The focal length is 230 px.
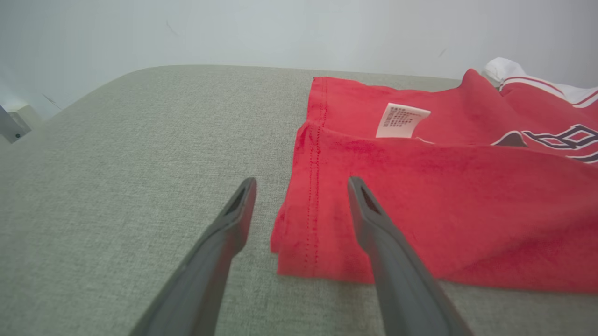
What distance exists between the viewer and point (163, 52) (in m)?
0.515

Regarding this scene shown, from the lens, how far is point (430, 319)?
5.2cm

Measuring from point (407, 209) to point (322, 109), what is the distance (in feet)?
0.419

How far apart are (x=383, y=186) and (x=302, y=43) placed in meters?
0.445

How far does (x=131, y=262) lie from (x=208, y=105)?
17.2 centimetres

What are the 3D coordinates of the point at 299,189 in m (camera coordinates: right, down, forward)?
(0.000, 0.008, 0.145)

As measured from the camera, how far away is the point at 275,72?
323 millimetres

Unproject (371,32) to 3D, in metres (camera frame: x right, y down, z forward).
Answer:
(0.146, -0.298, 0.454)

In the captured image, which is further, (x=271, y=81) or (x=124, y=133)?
(x=271, y=81)

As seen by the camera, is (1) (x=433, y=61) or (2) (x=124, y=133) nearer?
(2) (x=124, y=133)

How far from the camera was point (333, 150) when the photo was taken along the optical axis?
16.9 centimetres

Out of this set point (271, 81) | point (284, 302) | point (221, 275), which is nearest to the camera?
point (221, 275)

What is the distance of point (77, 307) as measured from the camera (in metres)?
0.109

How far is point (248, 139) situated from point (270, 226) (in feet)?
0.288

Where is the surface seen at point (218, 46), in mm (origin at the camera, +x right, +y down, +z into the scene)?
(-183, -294, 498)

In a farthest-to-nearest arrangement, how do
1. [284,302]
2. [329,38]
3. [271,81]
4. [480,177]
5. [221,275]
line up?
[329,38] → [271,81] → [480,177] → [284,302] → [221,275]

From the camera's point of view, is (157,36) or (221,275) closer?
(221,275)

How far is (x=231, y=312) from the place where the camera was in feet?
0.357

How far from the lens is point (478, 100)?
0.215m

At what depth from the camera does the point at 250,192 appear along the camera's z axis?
0.097 m

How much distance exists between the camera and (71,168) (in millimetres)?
177

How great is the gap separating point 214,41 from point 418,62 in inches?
17.73

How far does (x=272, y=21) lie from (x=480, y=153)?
47.2 cm
